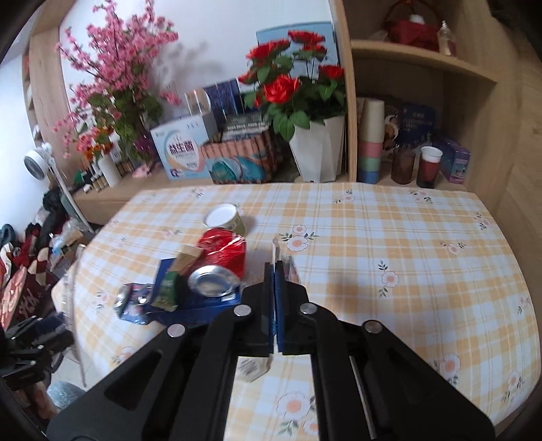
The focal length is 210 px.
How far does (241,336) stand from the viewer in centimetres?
6.8

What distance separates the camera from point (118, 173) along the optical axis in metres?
1.04

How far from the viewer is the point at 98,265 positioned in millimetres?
413

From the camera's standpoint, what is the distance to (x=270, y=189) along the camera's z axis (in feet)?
1.80

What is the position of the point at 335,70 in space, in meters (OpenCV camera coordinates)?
(0.150, -0.345, 0.386)

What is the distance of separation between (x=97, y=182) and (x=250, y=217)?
1.26m

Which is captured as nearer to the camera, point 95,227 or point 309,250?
point 309,250

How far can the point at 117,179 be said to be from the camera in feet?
3.36

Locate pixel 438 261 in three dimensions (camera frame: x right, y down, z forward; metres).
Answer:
(0.297, 0.078, 0.279)

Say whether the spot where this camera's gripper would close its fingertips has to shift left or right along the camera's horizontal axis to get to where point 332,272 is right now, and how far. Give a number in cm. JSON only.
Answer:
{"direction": "right", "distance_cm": 9.7}

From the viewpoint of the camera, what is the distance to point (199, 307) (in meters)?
0.26

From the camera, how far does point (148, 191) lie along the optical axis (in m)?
0.70

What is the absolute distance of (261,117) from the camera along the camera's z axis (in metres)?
0.65

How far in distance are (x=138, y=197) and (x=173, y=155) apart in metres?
0.21

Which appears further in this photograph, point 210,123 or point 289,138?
point 210,123

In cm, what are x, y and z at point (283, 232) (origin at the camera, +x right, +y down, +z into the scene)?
(2.2, 3.0, 41.0)

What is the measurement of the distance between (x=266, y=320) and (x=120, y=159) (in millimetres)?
1461

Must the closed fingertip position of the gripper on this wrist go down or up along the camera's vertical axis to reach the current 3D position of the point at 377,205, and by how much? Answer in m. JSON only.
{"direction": "up", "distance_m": 0.064}

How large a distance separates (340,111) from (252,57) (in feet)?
0.82

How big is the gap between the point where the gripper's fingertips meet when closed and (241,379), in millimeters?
190

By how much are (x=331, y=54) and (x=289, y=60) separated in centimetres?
31.3

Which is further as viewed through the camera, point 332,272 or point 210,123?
point 210,123

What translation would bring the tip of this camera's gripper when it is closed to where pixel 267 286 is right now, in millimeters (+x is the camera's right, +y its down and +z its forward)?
(-3, -3, -31)

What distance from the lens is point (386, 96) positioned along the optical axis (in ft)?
1.84

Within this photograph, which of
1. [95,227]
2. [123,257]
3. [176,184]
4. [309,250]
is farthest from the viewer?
[95,227]

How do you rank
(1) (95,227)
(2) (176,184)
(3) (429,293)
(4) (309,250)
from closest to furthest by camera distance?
(3) (429,293), (4) (309,250), (2) (176,184), (1) (95,227)

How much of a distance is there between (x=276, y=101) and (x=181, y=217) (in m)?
0.37
